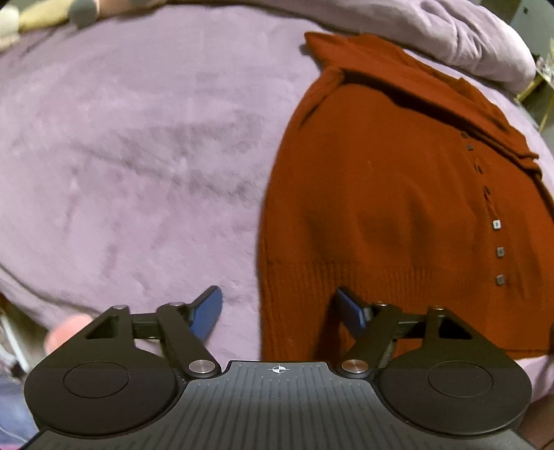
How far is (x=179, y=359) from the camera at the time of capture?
0.063 meters

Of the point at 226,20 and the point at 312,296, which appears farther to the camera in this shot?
the point at 226,20

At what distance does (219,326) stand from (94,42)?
559 millimetres

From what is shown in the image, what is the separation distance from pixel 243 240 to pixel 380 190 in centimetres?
10.6

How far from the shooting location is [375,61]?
0.988 feet

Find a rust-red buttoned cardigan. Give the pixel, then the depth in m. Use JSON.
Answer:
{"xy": [381, 190], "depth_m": 0.182}

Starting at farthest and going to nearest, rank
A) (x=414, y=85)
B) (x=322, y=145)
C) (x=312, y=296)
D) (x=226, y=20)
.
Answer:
(x=226, y=20) > (x=414, y=85) > (x=322, y=145) > (x=312, y=296)

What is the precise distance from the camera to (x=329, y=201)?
170mm

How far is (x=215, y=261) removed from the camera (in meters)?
0.162

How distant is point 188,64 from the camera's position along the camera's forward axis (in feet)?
0.866

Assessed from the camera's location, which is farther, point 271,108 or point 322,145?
point 271,108

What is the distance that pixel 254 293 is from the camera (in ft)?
0.513

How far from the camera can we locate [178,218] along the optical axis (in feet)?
0.564

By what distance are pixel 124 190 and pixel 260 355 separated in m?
0.153

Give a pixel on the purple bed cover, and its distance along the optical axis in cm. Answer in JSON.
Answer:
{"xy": [138, 155], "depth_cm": 18.6}

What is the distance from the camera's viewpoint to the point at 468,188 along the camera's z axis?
8.05 inches

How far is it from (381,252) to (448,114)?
0.243 meters

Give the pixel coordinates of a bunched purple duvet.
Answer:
(467, 31)

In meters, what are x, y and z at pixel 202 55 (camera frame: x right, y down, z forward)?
(-0.101, -0.232, 0.280)

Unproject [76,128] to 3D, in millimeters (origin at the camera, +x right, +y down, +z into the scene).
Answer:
(-204, -101, 188)
